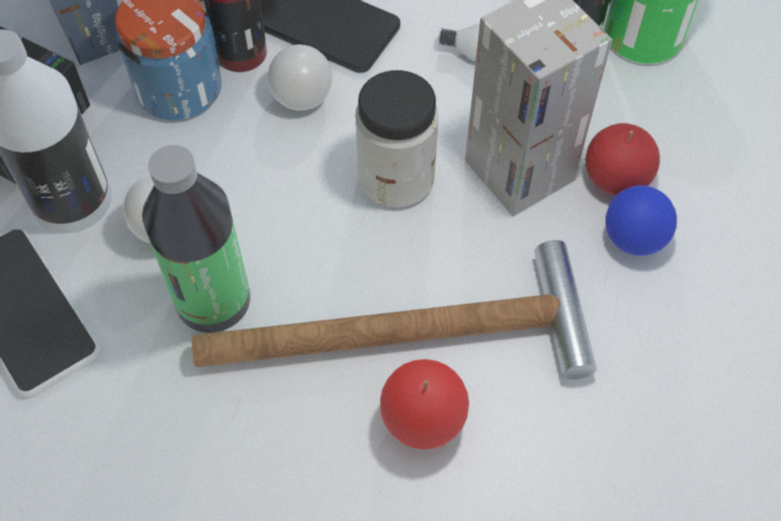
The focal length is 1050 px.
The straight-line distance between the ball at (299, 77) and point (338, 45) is 89 mm.
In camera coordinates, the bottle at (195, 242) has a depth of 718 mm.
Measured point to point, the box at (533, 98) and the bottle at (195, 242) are 259 mm apart.
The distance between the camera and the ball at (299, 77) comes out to 897 mm.
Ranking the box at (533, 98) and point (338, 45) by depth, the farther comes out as point (338, 45).
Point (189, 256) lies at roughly 729 mm from the camera.
